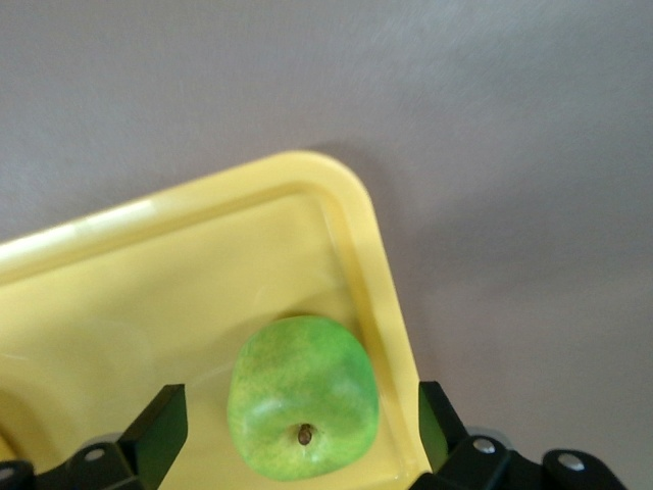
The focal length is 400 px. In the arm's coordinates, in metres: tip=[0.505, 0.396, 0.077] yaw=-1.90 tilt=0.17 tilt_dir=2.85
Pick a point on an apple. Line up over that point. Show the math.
Apple: pixel (303, 410)
Going straight down, the gripper lands at: (304, 364)
Offset right in the image ≈ -0.001 m
Offset up in the image ≈ -0.018 m
Image right, in the arm's axes = (cos(yaw), sin(yaw)) = (cos(-1.90), sin(-1.90)) = (-0.323, -0.946)
Image up, in the arm's axes = (-sin(yaw), cos(yaw)) = (0.946, -0.323)
Move = offset right × image right + offset up × image up = -0.001 × (-0.323, -0.946) + (-0.018) × (0.946, -0.323) = (-0.017, 0.007) m
New position = tip + move = (0.505, 0.396) + (-0.017, 0.007) = (0.488, 0.403) m
Distance to move = √((-0.017)² + 0.007²) = 0.018 m
Lined up to begin with (within 0.02 m)? 0.018 < 0.02, so yes
